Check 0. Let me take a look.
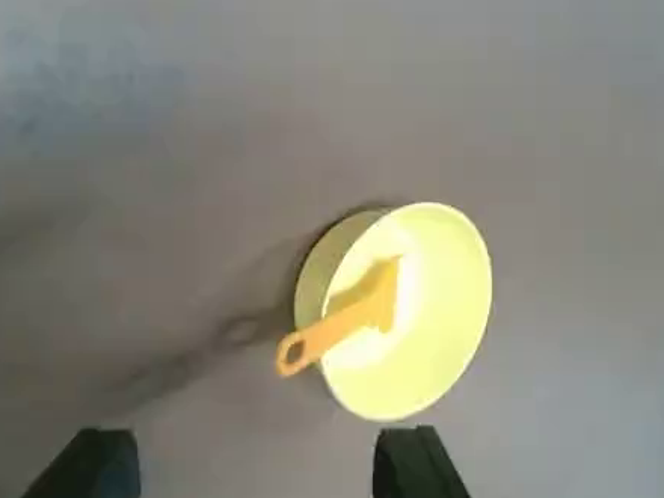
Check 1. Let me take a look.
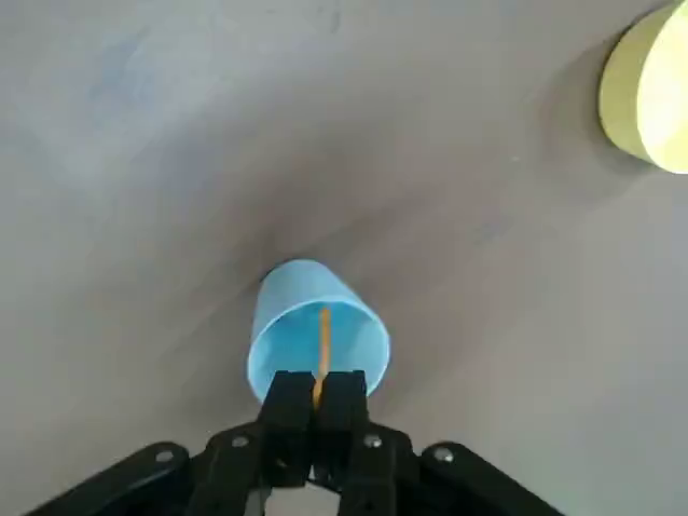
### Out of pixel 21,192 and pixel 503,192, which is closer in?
Pixel 21,192

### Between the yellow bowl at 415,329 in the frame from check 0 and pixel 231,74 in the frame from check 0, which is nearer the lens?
Pixel 231,74 in the frame from check 0

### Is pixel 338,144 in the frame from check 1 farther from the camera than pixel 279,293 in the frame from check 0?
No

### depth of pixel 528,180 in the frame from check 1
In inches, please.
Approx. 12.3 in

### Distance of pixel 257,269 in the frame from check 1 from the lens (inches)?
Approx. 11.1 in

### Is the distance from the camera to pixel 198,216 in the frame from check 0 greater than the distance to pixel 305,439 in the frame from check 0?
No

